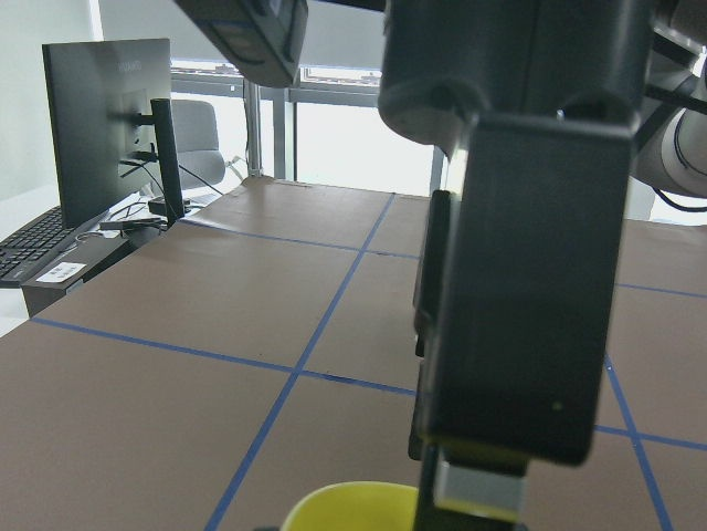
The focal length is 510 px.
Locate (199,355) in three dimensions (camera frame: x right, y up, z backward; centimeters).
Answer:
(-20.2, -11.5, -67.1)

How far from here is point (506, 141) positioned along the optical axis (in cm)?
9.8

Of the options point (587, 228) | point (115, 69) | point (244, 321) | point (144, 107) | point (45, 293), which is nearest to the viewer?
point (587, 228)

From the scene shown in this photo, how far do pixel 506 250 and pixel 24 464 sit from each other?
1.857 feet

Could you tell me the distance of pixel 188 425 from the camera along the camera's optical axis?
0.558 meters

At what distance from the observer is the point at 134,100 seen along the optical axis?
1.103m

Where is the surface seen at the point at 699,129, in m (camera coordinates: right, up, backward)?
(0.243, 0.097, -0.358)

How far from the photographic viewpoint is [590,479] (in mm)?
521

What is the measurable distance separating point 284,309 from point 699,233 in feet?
3.324

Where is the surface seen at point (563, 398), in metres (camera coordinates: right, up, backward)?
(0.038, -0.024, -0.094)

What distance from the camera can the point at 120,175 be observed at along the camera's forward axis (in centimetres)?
108.9

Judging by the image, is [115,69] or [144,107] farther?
[144,107]

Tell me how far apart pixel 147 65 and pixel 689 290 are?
1197 millimetres

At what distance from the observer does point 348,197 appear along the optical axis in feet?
4.271

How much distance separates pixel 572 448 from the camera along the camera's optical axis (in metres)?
0.091

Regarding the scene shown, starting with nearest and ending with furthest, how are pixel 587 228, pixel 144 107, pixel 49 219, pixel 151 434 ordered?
pixel 587 228 < pixel 151 434 < pixel 144 107 < pixel 49 219

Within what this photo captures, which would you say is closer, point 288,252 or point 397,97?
point 397,97

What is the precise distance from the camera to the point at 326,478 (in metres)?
0.503

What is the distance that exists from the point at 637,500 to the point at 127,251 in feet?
3.207

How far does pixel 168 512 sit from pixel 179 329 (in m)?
0.308

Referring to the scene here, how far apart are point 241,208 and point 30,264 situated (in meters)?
0.440

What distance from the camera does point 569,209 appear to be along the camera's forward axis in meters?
0.095

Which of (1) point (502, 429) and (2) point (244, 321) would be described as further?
(2) point (244, 321)
